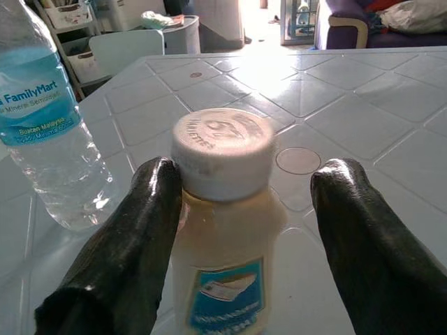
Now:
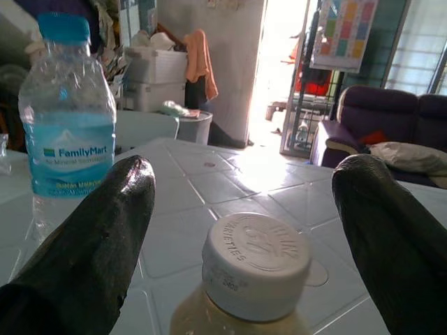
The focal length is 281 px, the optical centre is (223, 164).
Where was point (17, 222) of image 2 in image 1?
[21, 172]
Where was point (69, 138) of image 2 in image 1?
[9, 81]
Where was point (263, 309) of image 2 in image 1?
moved
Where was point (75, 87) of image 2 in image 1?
out of view
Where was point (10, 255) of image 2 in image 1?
[24, 201]
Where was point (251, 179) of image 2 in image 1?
[241, 81]
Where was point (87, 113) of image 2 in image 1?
[15, 48]
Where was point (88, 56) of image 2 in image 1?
out of view
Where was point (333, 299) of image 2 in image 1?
hidden
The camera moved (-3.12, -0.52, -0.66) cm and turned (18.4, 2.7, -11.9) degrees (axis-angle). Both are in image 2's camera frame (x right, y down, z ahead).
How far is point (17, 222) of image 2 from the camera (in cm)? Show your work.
In image 1: (21, 172)
Lens distortion: small
With the camera's turn undone = (21, 172) rotated by (-18.4, -2.7, 11.9) degrees = (-15, 220)
Parallax in x = -15 − 17 = -32 px
Pixels from centre = -15 − 223 = -238 px
Depth = (focal length × move right − pixels from centre × move ahead) ÷ parallax = (281 × (-3.12) − (-238) × (-0.66)) ÷ (-32) = (-876.72 − 157.08) ÷ (-32) = -1033.8 ÷ (-32) = 32.3 cm
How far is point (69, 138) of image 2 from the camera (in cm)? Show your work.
In image 1: (9, 81)
Lens distortion: small
With the camera's turn undone = (9, 81) rotated by (-18.4, -2.7, 11.9) degrees = (14, 130)
Parallax in x = 14 − 69 = -55 px
Pixels from centre = 14 − 223 = -209 px
Depth = (focal length × move right − pixels from centre × move ahead) ÷ parallax = (281 × (-3.12) − (-209) × (-0.66)) ÷ (-55) = (-876.72 − 137.94) ÷ (-55) = -1014.66 ÷ (-55) = 18.4 cm
